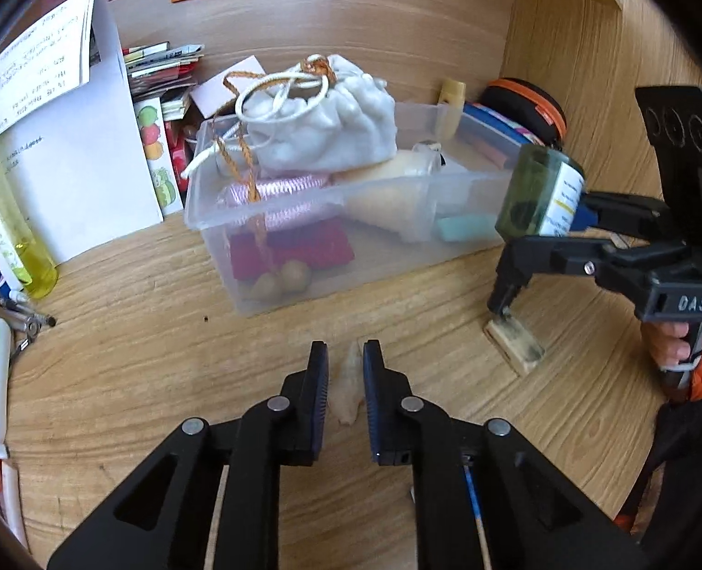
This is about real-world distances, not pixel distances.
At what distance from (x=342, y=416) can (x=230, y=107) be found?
0.890 feet

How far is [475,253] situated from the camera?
8.26 inches

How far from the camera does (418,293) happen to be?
0.178 meters

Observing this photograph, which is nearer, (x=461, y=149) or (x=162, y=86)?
(x=162, y=86)

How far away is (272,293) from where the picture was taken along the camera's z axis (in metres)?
0.148

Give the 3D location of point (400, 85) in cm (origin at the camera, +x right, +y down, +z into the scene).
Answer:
(7.5, -29.4, 33.6)

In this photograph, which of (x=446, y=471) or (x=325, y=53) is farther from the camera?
(x=325, y=53)

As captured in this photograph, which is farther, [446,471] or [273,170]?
[273,170]

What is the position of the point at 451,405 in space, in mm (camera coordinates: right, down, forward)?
(51, 62, 129)

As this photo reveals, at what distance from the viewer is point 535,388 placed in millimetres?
135

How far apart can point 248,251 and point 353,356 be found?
0.246 feet

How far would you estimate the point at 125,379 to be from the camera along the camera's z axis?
117 millimetres

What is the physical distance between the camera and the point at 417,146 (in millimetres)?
166

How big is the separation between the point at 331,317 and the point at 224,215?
0.281 feet

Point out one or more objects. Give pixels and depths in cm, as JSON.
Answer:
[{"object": "pale scrap", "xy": [348, 390], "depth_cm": 13.1}]

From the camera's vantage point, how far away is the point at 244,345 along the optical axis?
0.471 ft

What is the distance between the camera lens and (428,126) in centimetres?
26.8

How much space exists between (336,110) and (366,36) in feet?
0.952
